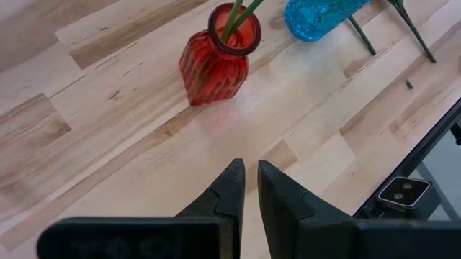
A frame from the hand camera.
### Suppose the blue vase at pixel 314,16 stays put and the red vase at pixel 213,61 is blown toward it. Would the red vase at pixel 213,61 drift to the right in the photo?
yes

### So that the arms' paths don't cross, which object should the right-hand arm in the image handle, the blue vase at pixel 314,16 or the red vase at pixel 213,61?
the blue vase

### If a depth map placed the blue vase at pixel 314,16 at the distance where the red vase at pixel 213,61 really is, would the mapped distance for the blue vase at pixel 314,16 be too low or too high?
too low

